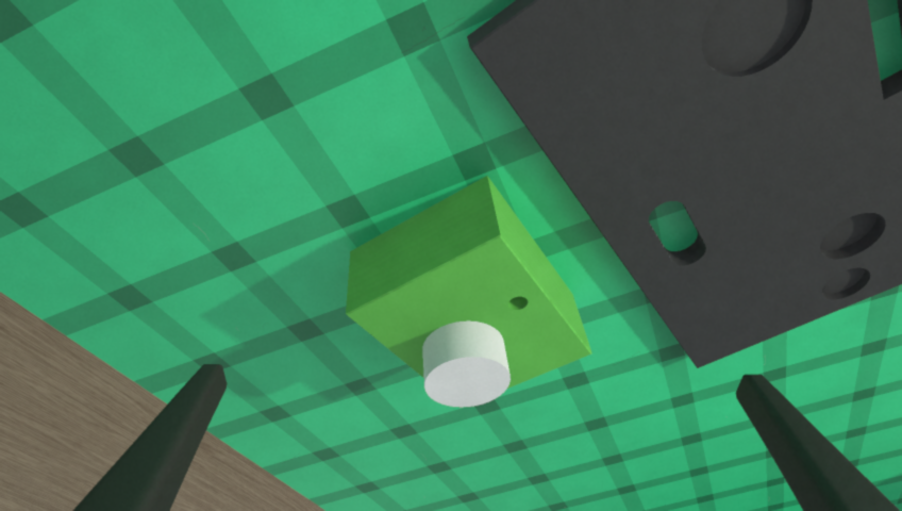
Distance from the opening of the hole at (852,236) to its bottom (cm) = 0.5
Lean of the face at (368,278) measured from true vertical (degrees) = 0
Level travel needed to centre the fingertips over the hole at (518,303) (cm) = 5.6
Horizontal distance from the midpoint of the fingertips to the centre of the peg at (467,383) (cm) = 7.5
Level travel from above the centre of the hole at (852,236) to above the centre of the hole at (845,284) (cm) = 3.1
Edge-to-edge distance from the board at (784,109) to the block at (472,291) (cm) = 2.2
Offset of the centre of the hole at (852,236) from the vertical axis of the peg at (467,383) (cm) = 16.1
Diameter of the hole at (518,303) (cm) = 0.7
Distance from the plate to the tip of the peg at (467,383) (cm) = 1.6
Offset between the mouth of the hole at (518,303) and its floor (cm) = 0.5
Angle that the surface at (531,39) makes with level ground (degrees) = 0
